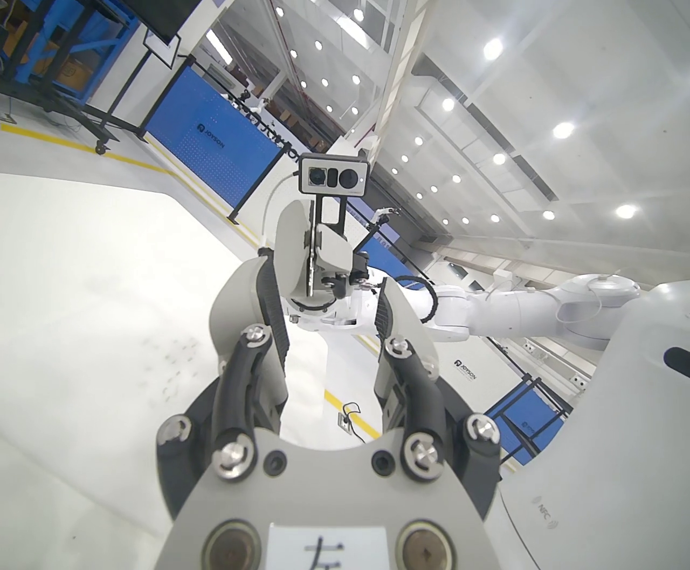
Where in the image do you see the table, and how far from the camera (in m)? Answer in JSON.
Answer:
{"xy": [81, 270], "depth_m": 0.303}

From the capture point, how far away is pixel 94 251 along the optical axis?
1.112 feet

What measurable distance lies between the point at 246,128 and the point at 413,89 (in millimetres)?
2984

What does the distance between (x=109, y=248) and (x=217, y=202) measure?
3.37 meters

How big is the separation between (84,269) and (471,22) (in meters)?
4.13

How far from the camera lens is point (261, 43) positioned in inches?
213.28

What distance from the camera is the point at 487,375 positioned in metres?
3.86

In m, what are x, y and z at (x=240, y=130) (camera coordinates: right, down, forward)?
(-1.162, -1.900, 3.072)

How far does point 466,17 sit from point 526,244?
4.29m

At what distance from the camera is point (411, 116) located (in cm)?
474.1

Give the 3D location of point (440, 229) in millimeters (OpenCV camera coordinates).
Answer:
(2879, -1562, 7015)

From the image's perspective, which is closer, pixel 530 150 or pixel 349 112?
pixel 530 150

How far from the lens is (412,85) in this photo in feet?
13.49

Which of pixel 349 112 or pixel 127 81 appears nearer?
pixel 127 81

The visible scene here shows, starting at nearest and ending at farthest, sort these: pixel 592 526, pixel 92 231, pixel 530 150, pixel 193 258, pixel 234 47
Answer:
pixel 592 526
pixel 92 231
pixel 193 258
pixel 530 150
pixel 234 47

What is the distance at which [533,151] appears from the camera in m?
3.37

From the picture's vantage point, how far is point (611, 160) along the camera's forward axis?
8.622ft

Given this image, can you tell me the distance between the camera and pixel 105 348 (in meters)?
0.26
